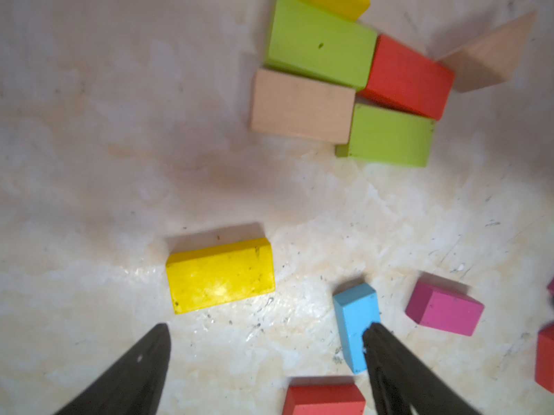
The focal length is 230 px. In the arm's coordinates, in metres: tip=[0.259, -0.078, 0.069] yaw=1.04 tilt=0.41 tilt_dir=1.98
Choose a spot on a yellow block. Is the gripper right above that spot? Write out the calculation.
Yellow block: at (222, 274)
Spot straight below the gripper: (247, 284)
Offset right in the picture: about -0.015 m
Offset up in the picture: about 0.008 m
Picture right, in the arm's axes = (cos(yaw), sin(yaw)) = (cos(1.04), sin(1.04)) = (0.506, 0.862)
Picture up, in the arm's axes = (-sin(yaw), cos(yaw)) = (-0.862, 0.506)
Move = offset right * picture right + offset up * picture up = -0.015 * (0.506, 0.862) + 0.008 * (-0.862, 0.506) = (-0.014, -0.009) m
New position = tip + move = (0.259, -0.078) + (-0.014, -0.009) = (0.245, -0.087) m
Distance to move = sqrt((-0.014)^2 + (-0.009)^2) = 0.017 m
Lined up (within 0.02 m)? 0.017 < 0.02, so yes
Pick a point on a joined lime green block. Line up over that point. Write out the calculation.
Joined lime green block: at (322, 46)
Spot straight below the gripper: (247, 284)
Offset right in the picture: about 0.042 m
Offset up in the picture: about 0.126 m
Picture right, in the arm's axes = (cos(yaw), sin(yaw)) = (cos(1.04), sin(1.04)) = (0.506, 0.862)
Picture up, in the arm's axes = (-sin(yaw), cos(yaw)) = (-0.862, 0.506)
Move = offset right * picture right + offset up * picture up = 0.042 * (0.506, 0.862) + 0.126 * (-0.862, 0.506) = (-0.087, 0.100) m
New position = tip + move = (0.259, -0.078) + (-0.087, 0.100) = (0.172, 0.022) m
Distance to move = sqrt((-0.087)^2 + 0.100^2) = 0.133 m
Lined up before moving (within 0.02 m)? 0.133 >= 0.02, so no
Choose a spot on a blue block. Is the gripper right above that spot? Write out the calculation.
Blue block: at (356, 303)
Spot straight below the gripper: (247, 284)
Offset right in the picture: about 0.076 m
Offset up in the picture: about -0.024 m
Picture right, in the arm's axes = (cos(yaw), sin(yaw)) = (cos(1.04), sin(1.04)) = (0.506, 0.862)
Picture up, in the arm's axes = (-sin(yaw), cos(yaw)) = (-0.862, 0.506)
Move = offset right * picture right + offset up * picture up = 0.076 * (0.506, 0.862) + (-0.024) * (-0.862, 0.506) = (0.059, 0.053) m
New position = tip + move = (0.259, -0.078) + (0.059, 0.053) = (0.318, -0.025) m
Distance to move = sqrt(0.059^2 + 0.053^2) = 0.079 m
Lined up (within 0.02 m)? 0.079 >= 0.02, so no
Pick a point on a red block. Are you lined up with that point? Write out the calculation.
Red block: at (409, 84)
Spot straight below the gripper: (247, 284)
Offset right in the picture: about 0.101 m
Offset up in the picture: about 0.112 m
Picture right, in the arm's axes = (cos(yaw), sin(yaw)) = (cos(1.04), sin(1.04)) = (0.506, 0.862)
Picture up, in the arm's axes = (-sin(yaw), cos(yaw)) = (-0.862, 0.506)
Move = offset right * picture right + offset up * picture up = 0.101 * (0.506, 0.862) + 0.112 * (-0.862, 0.506) = (-0.045, 0.144) m
New position = tip + move = (0.259, -0.078) + (-0.045, 0.144) = (0.214, 0.066) m
Distance to move = sqrt((-0.045)^2 + 0.144^2) = 0.151 m
Lined up (within 0.02 m)? 0.151 >= 0.02, so no
